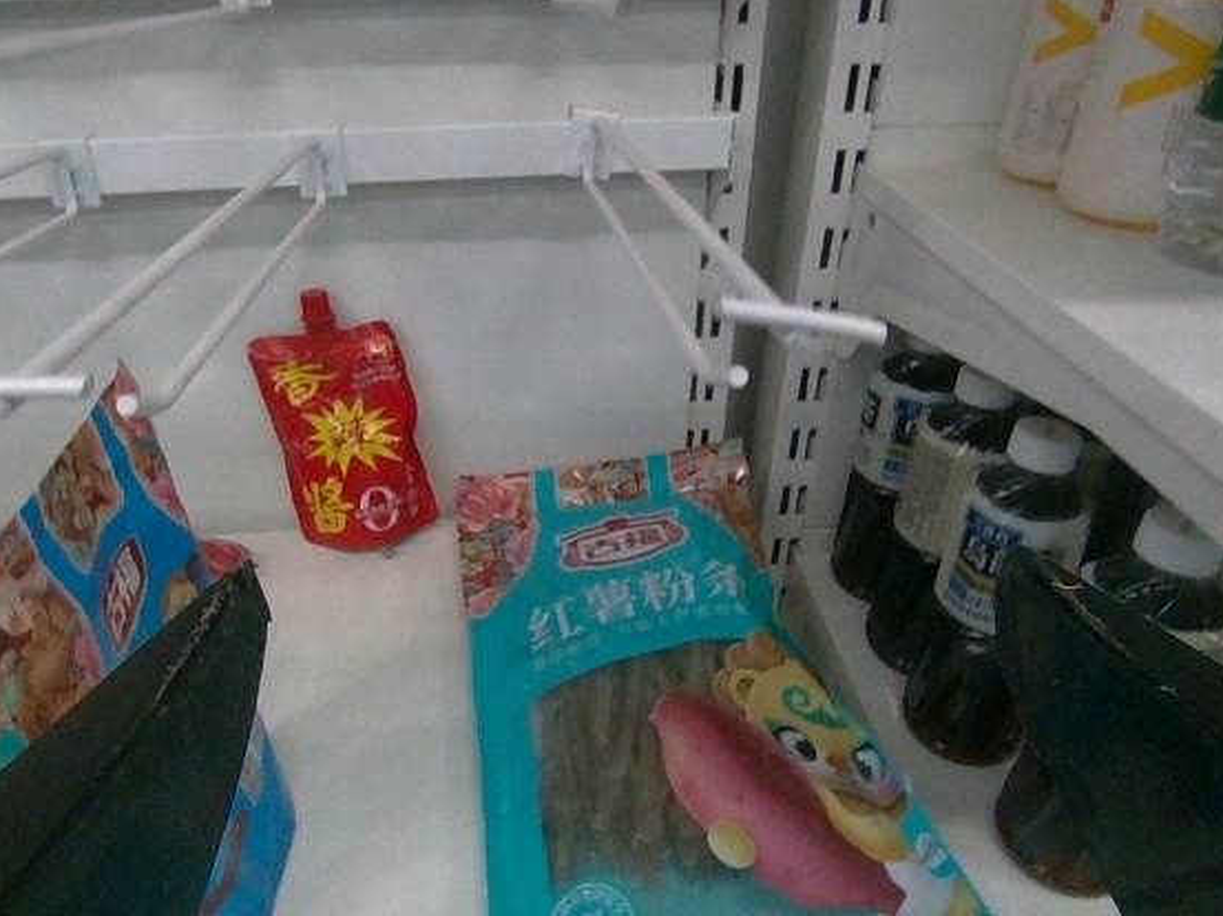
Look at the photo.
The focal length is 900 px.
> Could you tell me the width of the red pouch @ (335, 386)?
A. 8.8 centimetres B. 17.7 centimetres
A
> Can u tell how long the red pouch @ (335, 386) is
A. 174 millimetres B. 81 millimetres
A
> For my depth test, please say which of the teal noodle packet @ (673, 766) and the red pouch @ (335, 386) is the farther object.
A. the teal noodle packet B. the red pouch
B
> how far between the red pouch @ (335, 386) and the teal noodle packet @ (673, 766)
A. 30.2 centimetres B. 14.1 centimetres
A
